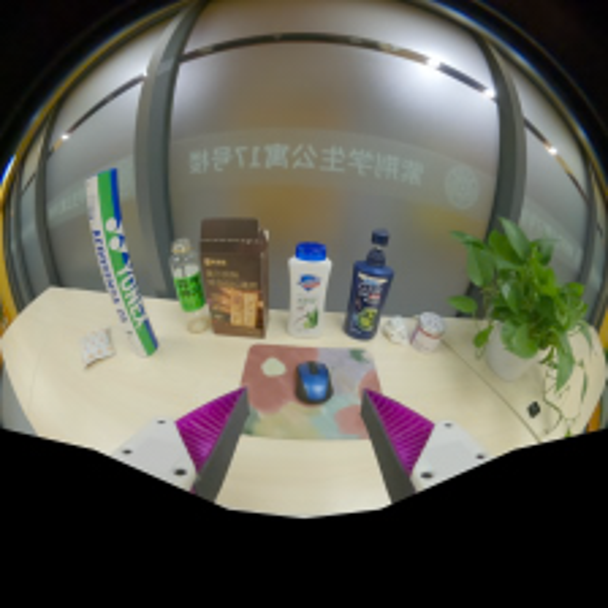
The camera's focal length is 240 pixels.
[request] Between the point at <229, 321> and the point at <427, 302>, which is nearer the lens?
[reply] The point at <229, 321>
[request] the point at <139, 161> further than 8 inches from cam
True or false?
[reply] True
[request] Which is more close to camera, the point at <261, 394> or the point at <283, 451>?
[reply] The point at <283, 451>
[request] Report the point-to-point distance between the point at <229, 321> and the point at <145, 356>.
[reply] 9.2 inches
